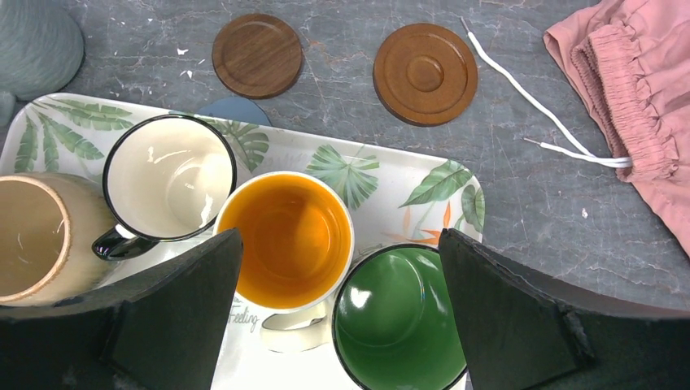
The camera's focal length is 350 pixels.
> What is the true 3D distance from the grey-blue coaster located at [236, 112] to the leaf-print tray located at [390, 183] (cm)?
16.9 cm.
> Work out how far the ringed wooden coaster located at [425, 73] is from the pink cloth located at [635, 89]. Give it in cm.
20.7 cm.
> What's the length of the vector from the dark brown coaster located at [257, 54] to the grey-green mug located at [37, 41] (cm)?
18.2 cm.
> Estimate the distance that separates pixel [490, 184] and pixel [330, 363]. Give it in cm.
23.8 cm.
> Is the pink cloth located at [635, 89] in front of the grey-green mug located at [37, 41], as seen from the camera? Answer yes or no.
No.
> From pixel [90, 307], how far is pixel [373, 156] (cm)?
29.9 cm.
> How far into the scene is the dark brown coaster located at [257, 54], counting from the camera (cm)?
35.4 cm.
